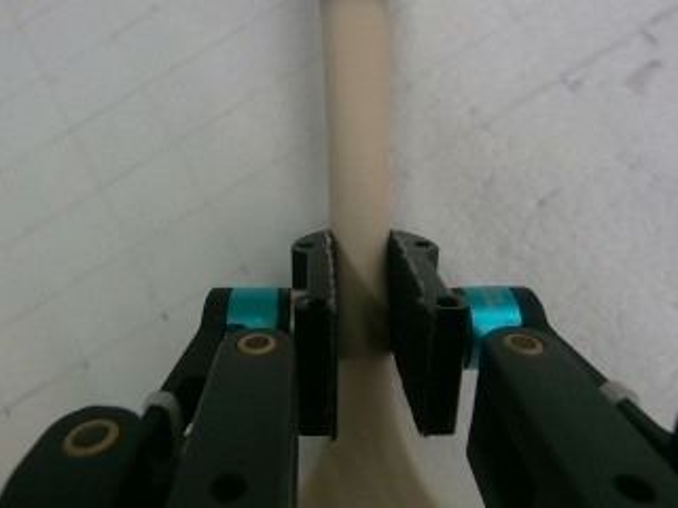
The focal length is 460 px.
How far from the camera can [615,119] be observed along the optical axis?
0.12 metres

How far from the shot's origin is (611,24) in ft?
0.40

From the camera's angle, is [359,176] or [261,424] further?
[359,176]

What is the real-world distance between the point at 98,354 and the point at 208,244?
0.131 ft

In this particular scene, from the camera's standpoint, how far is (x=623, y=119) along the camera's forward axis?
0.12 m

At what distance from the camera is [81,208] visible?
0.397 ft

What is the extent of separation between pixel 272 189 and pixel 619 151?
0.286ft

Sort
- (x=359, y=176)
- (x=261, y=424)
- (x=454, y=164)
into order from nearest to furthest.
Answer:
(x=261, y=424) → (x=359, y=176) → (x=454, y=164)

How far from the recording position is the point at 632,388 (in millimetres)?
109

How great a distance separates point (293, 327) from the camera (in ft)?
0.24

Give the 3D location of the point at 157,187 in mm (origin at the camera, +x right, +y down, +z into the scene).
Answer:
(-49, -18, 121)

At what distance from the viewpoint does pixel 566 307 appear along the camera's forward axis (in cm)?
11.2

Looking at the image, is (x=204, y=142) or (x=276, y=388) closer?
(x=276, y=388)

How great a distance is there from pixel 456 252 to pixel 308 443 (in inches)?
2.23

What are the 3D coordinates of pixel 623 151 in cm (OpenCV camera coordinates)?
(7.0, -2.5, 11.7)

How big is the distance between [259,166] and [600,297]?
0.09 meters

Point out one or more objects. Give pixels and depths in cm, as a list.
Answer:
- handle [357,128]: 9.9 cm

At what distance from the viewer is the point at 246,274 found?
116 millimetres
